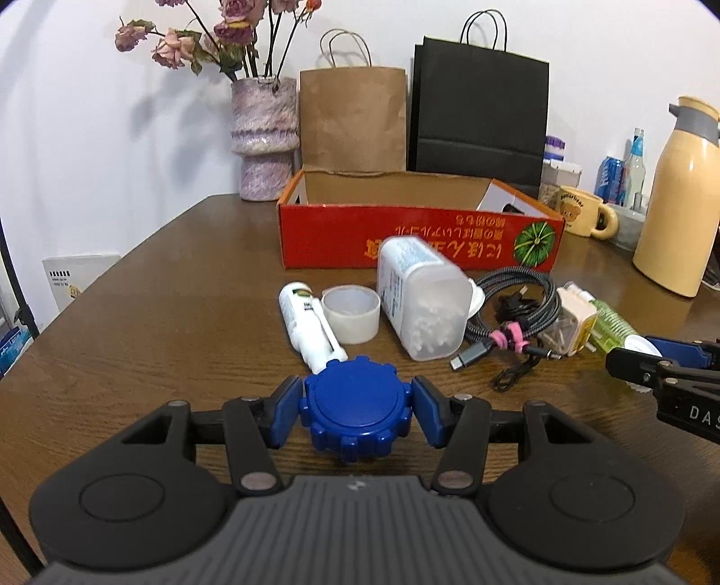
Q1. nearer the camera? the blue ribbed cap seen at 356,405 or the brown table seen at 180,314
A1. Going with the blue ribbed cap.

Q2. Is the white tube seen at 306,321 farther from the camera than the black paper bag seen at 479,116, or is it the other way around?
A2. the black paper bag

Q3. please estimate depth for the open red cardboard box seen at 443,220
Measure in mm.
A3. Somewhere near 331 mm.

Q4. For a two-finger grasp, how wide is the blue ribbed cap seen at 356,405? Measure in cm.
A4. About 4.6 cm across.

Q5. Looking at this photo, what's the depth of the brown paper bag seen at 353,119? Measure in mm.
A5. 567 mm or so.

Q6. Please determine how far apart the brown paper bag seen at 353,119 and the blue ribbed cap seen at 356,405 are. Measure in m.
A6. roughly 0.578 m

